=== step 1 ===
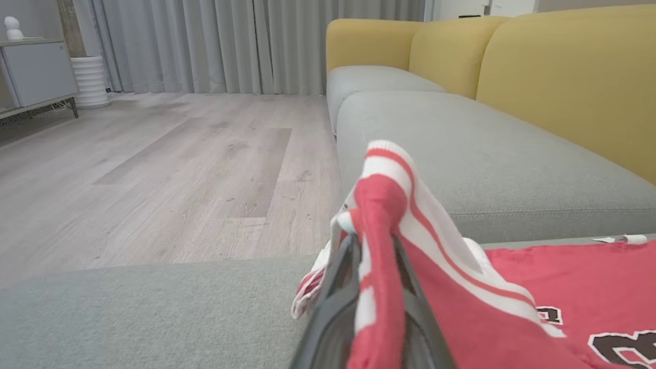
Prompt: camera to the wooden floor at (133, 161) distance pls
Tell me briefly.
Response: Depth: 1688 millimeters.

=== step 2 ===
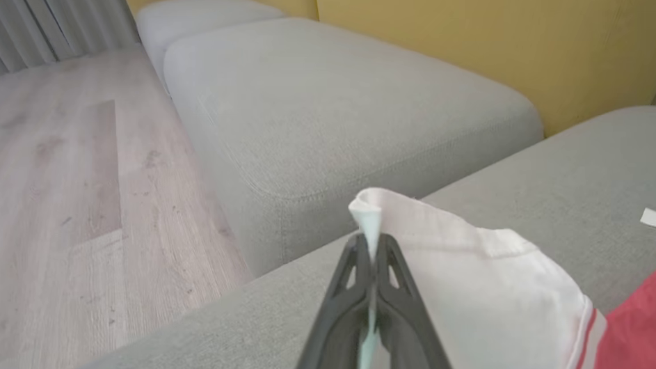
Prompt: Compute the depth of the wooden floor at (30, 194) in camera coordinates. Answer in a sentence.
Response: It's 1200 millimeters away.

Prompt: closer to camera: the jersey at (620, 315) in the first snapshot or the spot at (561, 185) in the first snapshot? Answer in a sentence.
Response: The jersey at (620, 315) in the first snapshot is closer.

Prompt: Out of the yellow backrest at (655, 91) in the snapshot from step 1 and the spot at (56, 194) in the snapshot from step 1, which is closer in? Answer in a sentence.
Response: I'd say the yellow backrest at (655, 91) in the snapshot from step 1.

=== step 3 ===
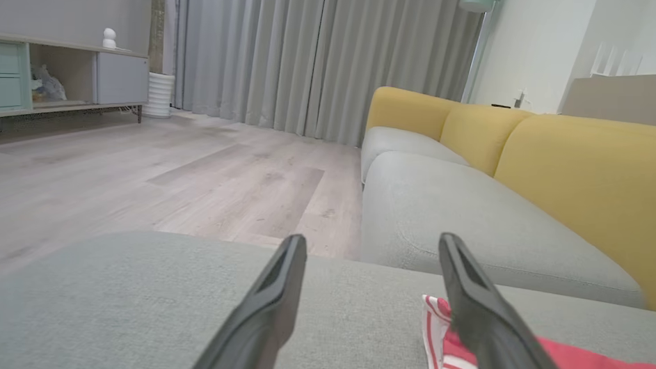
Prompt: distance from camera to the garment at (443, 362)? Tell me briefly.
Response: 239 millimeters, roughly.

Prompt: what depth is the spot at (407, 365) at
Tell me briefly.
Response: 255 millimeters, roughly.

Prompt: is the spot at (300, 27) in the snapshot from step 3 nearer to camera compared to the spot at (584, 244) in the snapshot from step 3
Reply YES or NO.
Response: NO

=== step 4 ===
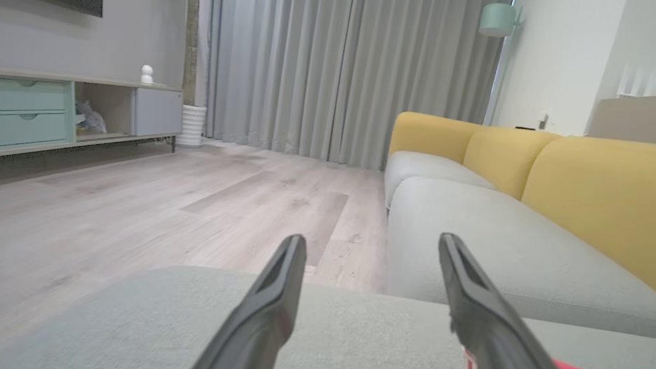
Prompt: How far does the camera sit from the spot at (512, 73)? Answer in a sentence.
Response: It's 2866 millimeters away.

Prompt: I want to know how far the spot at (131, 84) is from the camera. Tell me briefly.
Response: 2277 millimeters from the camera.

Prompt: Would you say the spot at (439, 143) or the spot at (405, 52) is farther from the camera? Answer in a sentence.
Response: The spot at (405, 52) is the more distant one.

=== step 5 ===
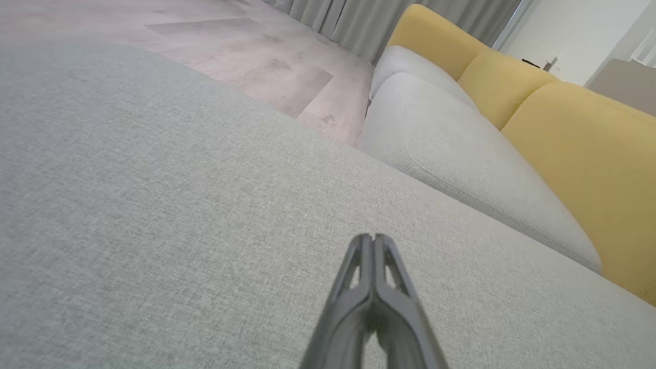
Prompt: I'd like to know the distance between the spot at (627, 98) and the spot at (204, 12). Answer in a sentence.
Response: I get 2201 millimeters.

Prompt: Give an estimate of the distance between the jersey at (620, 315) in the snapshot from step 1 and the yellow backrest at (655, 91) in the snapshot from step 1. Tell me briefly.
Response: Estimated: 669 millimeters.

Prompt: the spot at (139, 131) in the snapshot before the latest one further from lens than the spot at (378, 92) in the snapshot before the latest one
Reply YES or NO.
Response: NO

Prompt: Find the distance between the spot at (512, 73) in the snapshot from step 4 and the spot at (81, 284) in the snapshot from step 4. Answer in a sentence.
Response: That's roughly 3214 millimeters.

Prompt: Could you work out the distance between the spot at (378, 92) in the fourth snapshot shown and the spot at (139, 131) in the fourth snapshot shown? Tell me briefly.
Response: About 2180 millimeters, straight-line.

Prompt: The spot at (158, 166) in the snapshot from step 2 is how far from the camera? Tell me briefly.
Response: Depth: 1255 millimeters.

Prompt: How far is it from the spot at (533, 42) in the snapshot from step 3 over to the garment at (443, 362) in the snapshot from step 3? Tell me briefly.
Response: roughly 2500 millimeters

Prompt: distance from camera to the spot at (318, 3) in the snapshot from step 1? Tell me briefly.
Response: Close to 3206 millimeters.

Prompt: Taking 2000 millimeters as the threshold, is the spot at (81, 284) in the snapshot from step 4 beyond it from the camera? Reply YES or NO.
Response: NO

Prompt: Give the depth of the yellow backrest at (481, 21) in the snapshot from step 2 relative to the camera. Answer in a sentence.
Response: It's about 716 millimeters away.

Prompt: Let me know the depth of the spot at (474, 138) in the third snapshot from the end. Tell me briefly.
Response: Somewhere near 1917 millimeters.

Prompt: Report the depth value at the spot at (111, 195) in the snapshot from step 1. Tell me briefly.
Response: Around 1342 millimeters.

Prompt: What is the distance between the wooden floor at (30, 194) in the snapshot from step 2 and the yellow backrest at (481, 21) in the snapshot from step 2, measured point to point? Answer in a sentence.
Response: It's about 1442 millimeters.

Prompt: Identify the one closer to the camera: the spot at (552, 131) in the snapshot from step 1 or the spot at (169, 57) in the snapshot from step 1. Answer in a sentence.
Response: The spot at (552, 131) in the snapshot from step 1 is nearer.

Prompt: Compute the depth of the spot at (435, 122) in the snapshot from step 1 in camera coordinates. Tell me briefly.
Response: About 854 millimeters from the camera.

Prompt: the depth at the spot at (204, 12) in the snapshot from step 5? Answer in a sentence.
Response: The spot at (204, 12) in the snapshot from step 5 sits about 2103 millimeters away.

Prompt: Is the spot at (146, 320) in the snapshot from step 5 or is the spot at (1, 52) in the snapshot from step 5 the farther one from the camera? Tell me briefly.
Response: The spot at (1, 52) in the snapshot from step 5.

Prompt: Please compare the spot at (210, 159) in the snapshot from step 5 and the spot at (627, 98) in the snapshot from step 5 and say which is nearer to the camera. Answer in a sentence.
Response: The spot at (210, 159) in the snapshot from step 5 is closer to the camera.

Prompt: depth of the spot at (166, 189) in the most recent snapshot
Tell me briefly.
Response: About 221 millimeters.

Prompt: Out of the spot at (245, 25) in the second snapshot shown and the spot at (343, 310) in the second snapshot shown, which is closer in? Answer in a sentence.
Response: The spot at (343, 310) in the second snapshot shown sits closer.

